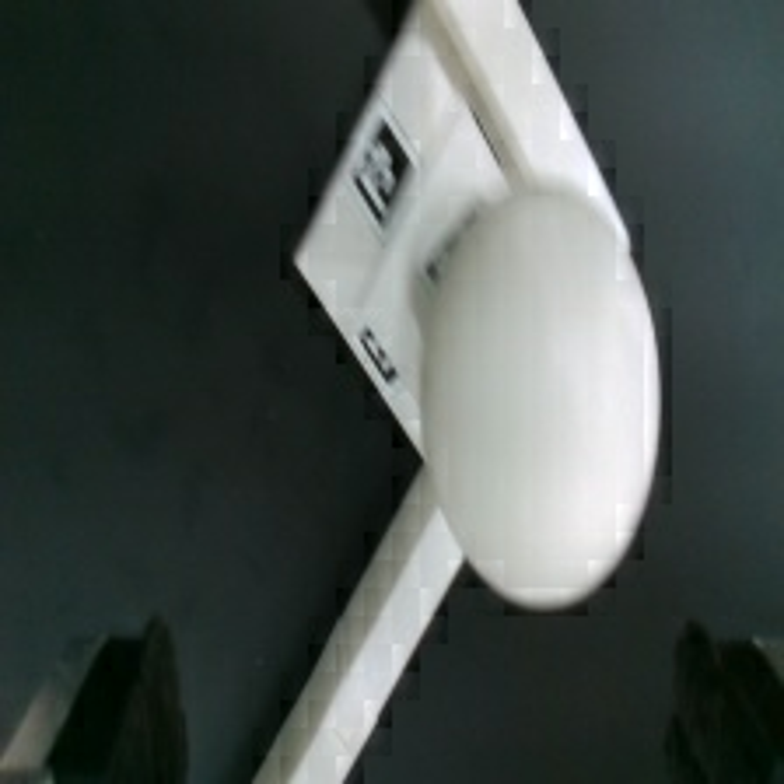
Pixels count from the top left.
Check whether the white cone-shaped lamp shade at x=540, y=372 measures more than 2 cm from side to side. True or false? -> true
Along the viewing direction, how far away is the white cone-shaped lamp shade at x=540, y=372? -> 13.4 cm
